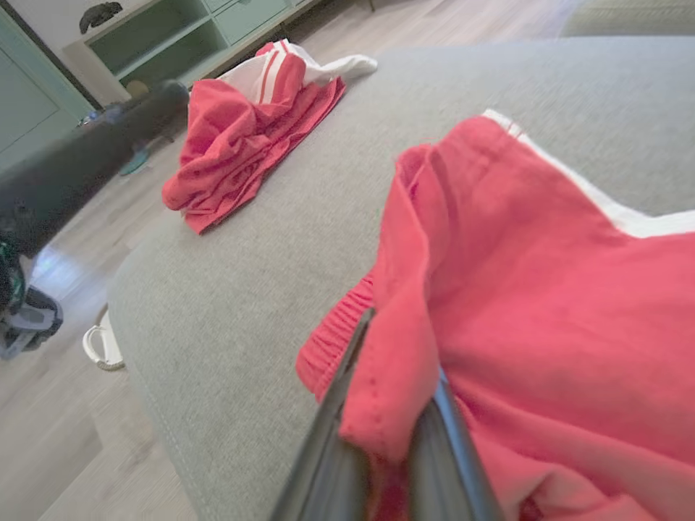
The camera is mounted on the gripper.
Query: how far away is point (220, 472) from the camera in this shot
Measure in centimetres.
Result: 20cm
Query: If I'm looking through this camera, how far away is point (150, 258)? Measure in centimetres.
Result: 38cm
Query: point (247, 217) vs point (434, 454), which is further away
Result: Point (247, 217)
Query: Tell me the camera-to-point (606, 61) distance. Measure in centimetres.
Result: 26cm
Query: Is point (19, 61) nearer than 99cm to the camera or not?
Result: Nope
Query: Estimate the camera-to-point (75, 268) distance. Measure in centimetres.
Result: 147cm
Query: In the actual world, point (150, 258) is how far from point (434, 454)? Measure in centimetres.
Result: 39cm
